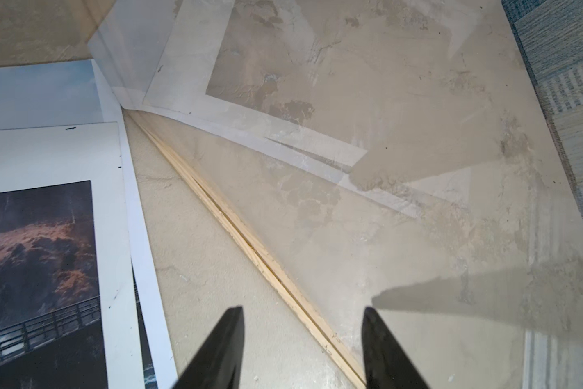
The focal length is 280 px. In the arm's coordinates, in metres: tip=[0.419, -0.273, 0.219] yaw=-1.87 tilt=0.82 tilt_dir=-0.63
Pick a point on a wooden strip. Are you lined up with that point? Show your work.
Wooden strip: pixel (252, 246)
Where the gripper would land if lowered vertically: (232, 280)
Gap right in the picture: about 0.019 m
Gap up in the picture: about 0.031 m
Picture right, in the arm's axes = (cos(yaw), sin(yaw)) = (cos(-1.87), sin(-1.87)) = (-0.295, -0.956)
Picture up, in the arm's axes = (-sin(yaw), cos(yaw)) = (0.956, -0.295)
Move = gap right * picture right + gap up * picture up = 0.019 * (-0.295, -0.956) + 0.031 * (0.956, -0.295) = (0.024, -0.027) m
New position = tip + move = (0.419, -0.273) + (0.024, -0.027) = (0.443, -0.300) m
Distance to move = sqrt(0.024^2 + (-0.027)^2) = 0.036 m
Lined up (within 0.02 m)? 0.036 >= 0.02, so no
